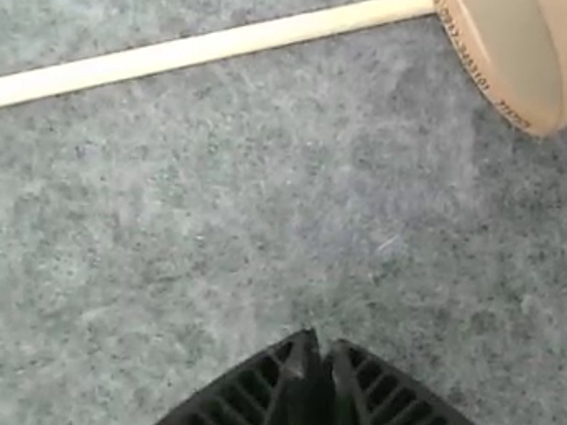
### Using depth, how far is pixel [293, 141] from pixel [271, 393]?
Around 6.5 cm.

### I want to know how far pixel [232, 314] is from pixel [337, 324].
Around 2.2 cm.

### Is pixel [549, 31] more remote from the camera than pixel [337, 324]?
No.

